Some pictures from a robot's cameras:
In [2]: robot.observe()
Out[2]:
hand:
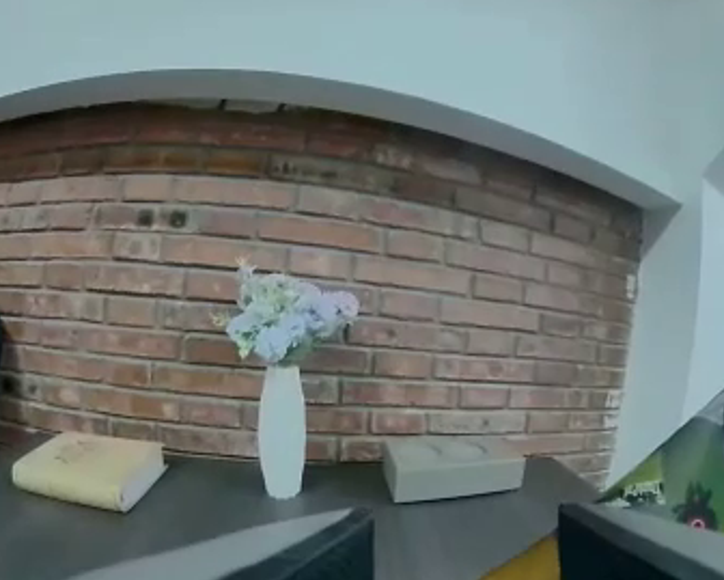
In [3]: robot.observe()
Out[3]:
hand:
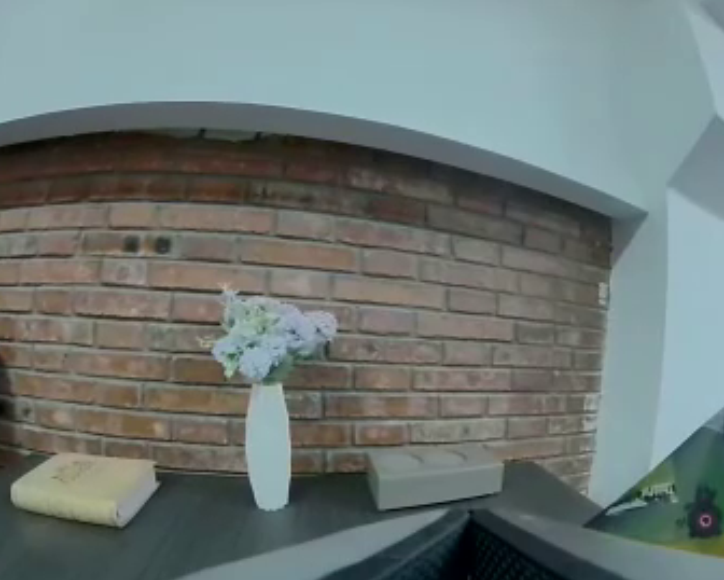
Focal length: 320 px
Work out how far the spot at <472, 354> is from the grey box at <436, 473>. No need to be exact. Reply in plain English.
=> Estimated: 0.29m.
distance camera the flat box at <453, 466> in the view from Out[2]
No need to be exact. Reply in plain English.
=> It's 0.46m away.
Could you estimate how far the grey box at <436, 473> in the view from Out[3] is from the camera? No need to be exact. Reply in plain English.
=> It's roughly 0.49m from the lens.
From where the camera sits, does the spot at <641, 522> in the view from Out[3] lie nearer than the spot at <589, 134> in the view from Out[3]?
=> Yes.
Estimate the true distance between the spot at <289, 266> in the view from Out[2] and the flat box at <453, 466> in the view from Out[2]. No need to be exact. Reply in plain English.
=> I get 0.47m.
